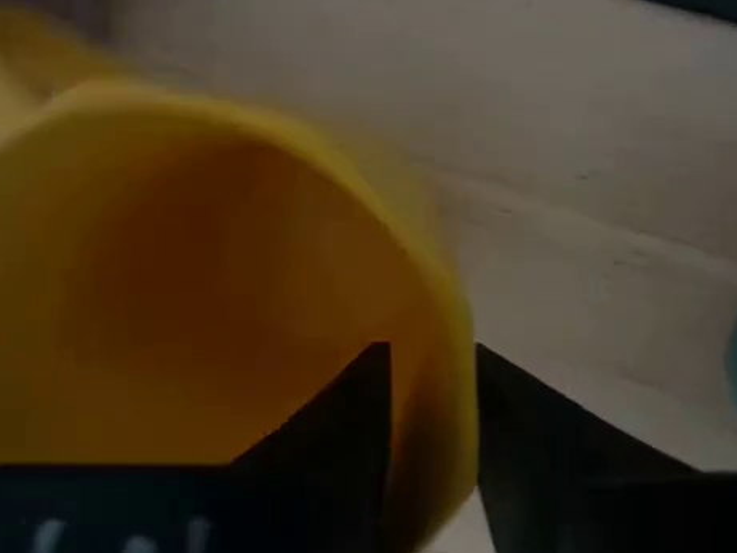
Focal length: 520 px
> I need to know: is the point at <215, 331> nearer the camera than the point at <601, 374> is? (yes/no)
yes
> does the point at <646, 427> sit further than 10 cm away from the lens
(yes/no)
yes
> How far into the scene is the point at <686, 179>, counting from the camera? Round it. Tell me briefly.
Somewhere near 15 cm.
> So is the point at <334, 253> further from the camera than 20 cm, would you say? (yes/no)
no
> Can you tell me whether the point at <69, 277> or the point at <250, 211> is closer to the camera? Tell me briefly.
The point at <69, 277> is in front.
